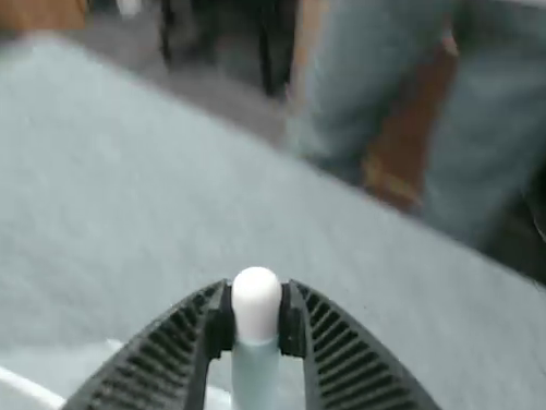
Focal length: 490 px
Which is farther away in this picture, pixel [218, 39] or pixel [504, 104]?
pixel [218, 39]

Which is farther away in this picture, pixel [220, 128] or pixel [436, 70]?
pixel [436, 70]

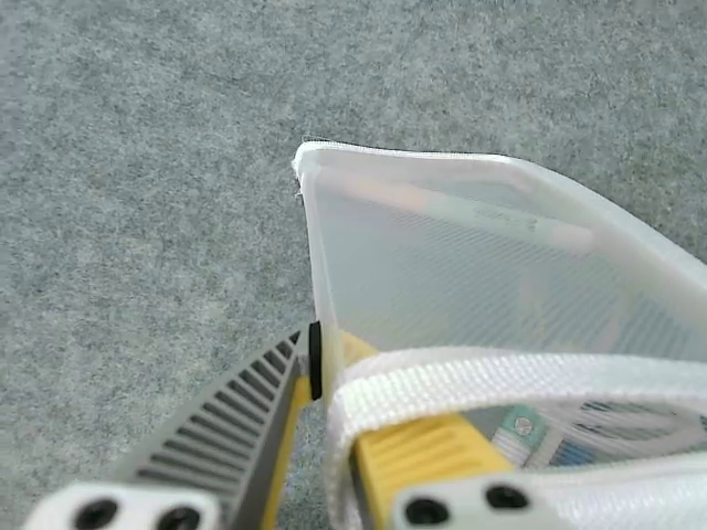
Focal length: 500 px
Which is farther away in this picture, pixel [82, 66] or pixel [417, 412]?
pixel [82, 66]

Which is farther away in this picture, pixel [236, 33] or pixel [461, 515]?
pixel [236, 33]

